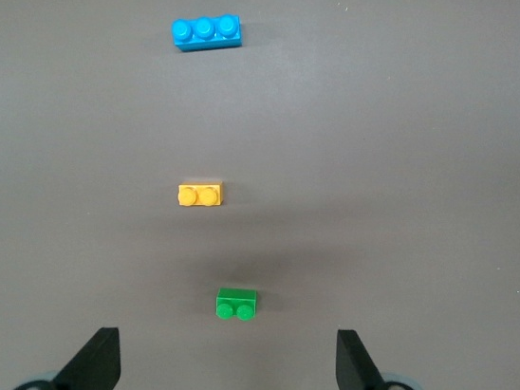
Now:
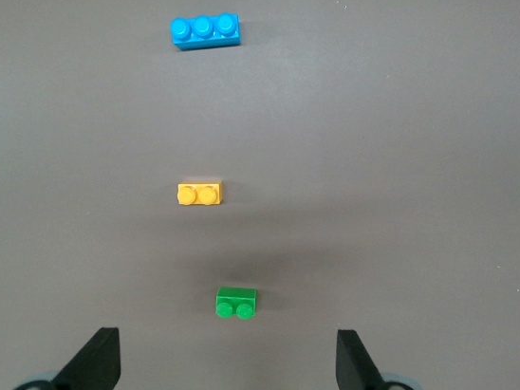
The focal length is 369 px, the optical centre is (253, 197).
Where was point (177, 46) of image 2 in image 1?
[179, 47]
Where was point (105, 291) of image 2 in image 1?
[106, 292]
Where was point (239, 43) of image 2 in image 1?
[240, 44]
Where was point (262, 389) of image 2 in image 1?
out of view
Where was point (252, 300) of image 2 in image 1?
[253, 301]
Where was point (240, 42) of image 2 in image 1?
[241, 43]
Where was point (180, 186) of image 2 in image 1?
[181, 187]
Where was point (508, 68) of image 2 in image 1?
[508, 70]
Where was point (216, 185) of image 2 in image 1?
[217, 186]
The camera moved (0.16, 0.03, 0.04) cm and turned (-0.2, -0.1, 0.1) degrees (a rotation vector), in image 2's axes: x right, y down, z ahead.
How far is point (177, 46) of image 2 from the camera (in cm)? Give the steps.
In image 1: (179, 47)
Lens distortion: small
With the camera's turn undone = (179, 47) rotated by (0.2, 0.1, -0.1) degrees = (179, 46)
Parallax in x = 179 - 177 = 2 px, too small to triangulate
Depth by eye: about 53.0 cm
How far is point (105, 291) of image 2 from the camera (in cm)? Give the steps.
In image 1: (106, 292)
Lens distortion: small
With the camera's turn undone = (106, 292) rotated by (0.2, 0.1, -0.1) degrees = (107, 291)
Parallax in x = 107 - 105 = 2 px, too small to triangulate
Depth by eye: about 63.0 cm
